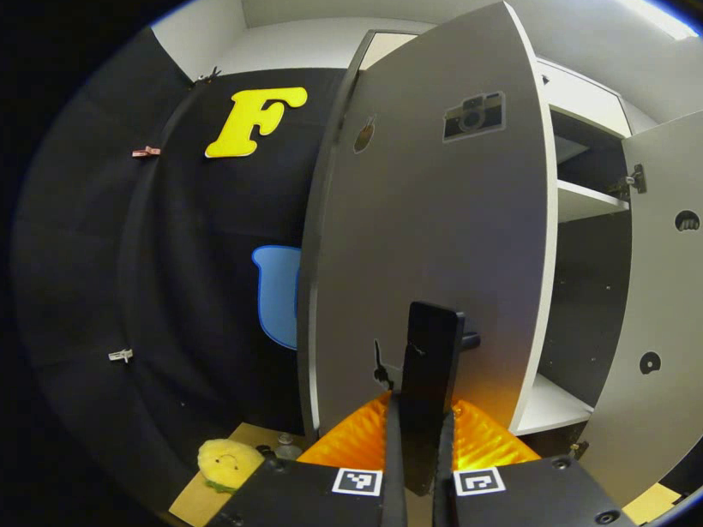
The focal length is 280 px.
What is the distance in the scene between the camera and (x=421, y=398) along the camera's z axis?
0.10 meters

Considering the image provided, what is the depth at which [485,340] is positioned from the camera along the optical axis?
11.0cm

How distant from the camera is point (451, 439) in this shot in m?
0.07

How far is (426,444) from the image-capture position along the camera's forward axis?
0.09 metres

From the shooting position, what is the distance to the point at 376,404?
0.11 m

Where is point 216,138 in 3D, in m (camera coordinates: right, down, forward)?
(-0.124, -0.121, 0.196)

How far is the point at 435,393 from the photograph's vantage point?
0.09 metres

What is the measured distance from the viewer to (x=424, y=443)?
0.09 metres

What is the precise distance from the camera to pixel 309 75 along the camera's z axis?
18.7 cm

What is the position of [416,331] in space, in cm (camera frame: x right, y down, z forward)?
(2.6, 3.2, 10.7)

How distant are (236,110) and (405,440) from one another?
0.949 ft

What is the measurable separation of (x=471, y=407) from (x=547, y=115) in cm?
16.3

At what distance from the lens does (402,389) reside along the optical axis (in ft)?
0.35

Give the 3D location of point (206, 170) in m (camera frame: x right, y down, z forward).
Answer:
(-0.128, -0.088, 0.199)

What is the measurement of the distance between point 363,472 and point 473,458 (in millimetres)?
37

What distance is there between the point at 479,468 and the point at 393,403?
0.183ft
